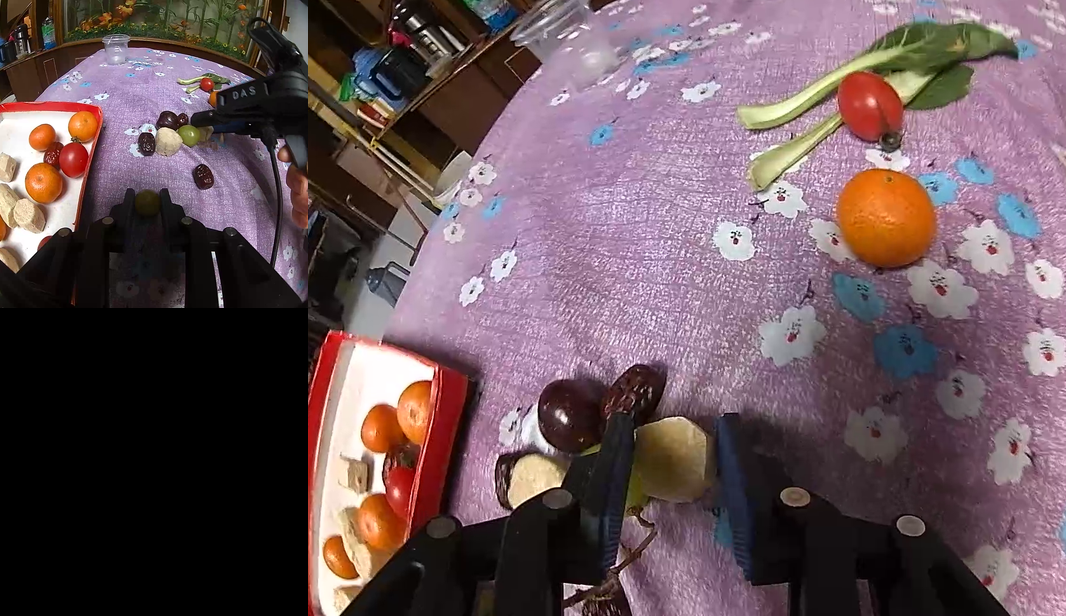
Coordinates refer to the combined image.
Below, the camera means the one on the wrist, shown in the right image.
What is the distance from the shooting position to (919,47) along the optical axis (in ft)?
0.512

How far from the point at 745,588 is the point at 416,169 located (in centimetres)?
217.9

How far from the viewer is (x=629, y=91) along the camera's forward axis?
0.263m

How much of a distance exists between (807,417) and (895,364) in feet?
0.114

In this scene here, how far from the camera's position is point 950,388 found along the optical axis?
10.4 cm

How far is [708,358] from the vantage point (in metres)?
0.145

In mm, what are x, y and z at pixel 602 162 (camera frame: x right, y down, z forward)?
(-53, -91, 231)

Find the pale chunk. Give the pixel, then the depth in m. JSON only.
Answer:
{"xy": [673, 459], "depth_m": 0.113}

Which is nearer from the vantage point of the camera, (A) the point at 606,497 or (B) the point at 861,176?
(A) the point at 606,497

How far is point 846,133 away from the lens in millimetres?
166

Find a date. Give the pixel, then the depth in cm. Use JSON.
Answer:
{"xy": [633, 389], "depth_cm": 13.6}

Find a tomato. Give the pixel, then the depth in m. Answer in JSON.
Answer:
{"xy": [869, 105], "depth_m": 0.140}

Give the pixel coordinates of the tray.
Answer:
(310, 523)

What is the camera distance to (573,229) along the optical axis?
0.693 ft

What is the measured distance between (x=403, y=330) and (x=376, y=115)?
1745mm

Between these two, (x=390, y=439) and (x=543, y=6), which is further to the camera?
(x=543, y=6)

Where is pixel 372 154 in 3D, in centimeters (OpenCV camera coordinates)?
(-154.8, -79.2, 136.5)

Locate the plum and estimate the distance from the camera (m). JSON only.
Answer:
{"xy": [570, 415], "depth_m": 0.132}

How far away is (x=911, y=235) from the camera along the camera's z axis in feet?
0.368

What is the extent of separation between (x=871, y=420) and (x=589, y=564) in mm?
93

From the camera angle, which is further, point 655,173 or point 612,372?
point 655,173

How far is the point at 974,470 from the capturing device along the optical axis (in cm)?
9.0
